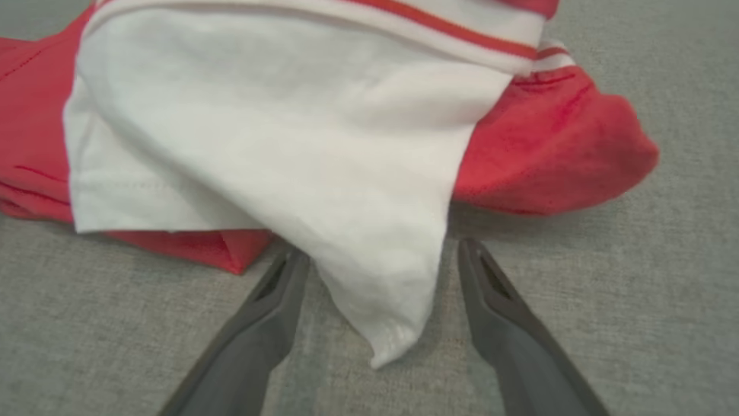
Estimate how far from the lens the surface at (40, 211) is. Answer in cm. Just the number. 13.5
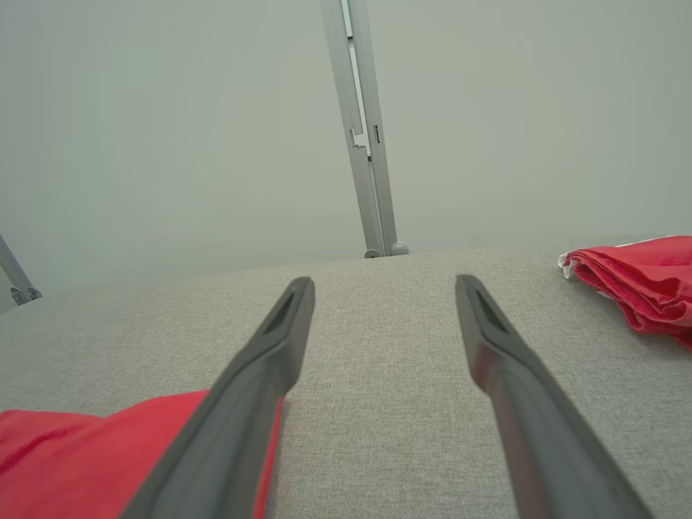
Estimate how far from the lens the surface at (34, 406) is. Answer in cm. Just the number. 32.6
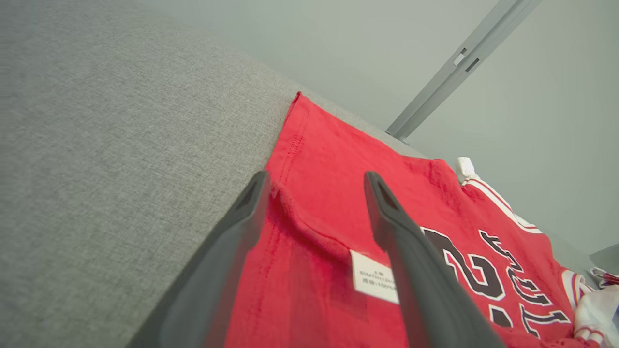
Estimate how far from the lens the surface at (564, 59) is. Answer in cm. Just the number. 47.8
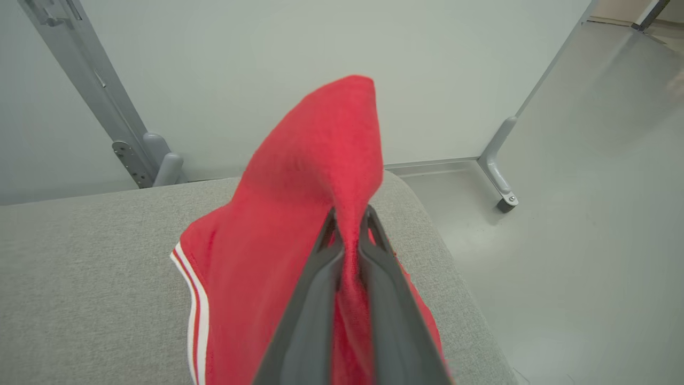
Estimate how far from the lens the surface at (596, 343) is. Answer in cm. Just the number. 59.0
